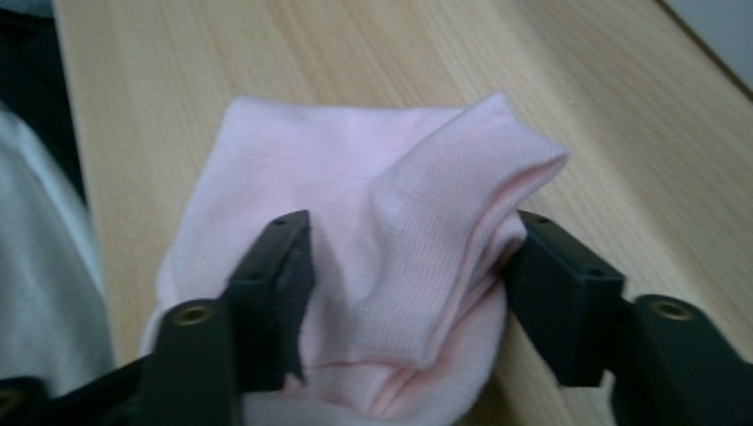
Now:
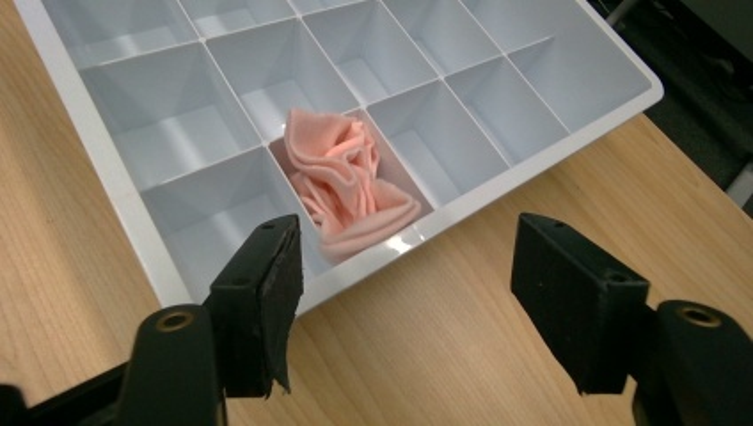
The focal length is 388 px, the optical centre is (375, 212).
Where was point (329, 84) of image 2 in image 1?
out of view
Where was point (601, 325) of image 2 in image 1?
on the gripper
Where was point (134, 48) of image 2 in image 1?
out of view
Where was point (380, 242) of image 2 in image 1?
moved
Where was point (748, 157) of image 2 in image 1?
out of view
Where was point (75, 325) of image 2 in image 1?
[661, 277]
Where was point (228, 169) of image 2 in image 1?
out of view
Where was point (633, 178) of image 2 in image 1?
out of view
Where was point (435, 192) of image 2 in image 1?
out of view
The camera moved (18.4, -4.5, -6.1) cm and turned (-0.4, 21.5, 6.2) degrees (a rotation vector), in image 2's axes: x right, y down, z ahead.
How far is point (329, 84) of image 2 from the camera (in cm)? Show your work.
Match in image 1: out of view, so can't triangulate
Estimated depth ≈ 23.7 cm
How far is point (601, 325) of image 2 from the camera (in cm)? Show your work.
Match in image 1: it moves with the camera, so can't triangulate
Estimated depth ≈ 6.8 cm
